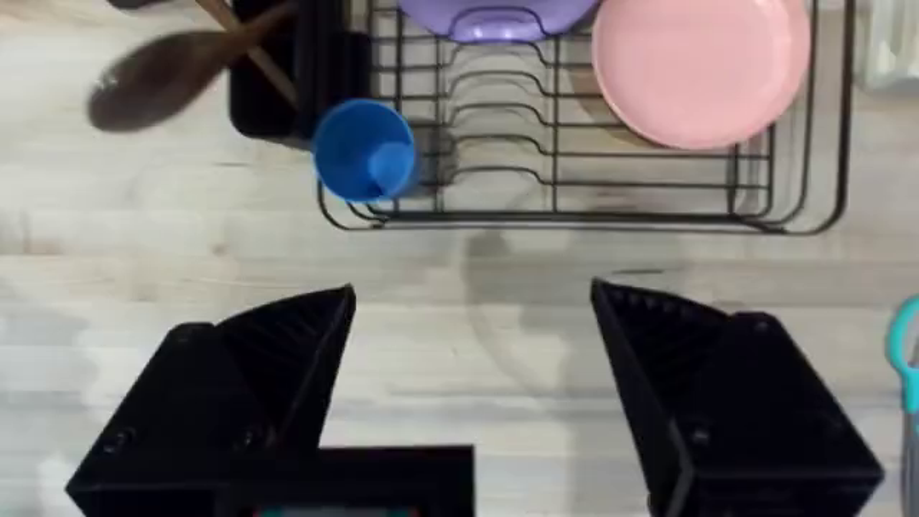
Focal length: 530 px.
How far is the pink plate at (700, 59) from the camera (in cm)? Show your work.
Physical size ≈ 16.9 cm
Opposite edges: (596, 74), (803, 74)
Size in the image = 803 − 596 = 207 px
Depth = focal length × physical size / size in the image = 530 × 16.9 / 207 = 43.3 cm
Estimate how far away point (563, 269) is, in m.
0.498
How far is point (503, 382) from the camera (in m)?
0.504
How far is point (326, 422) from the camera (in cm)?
51.5
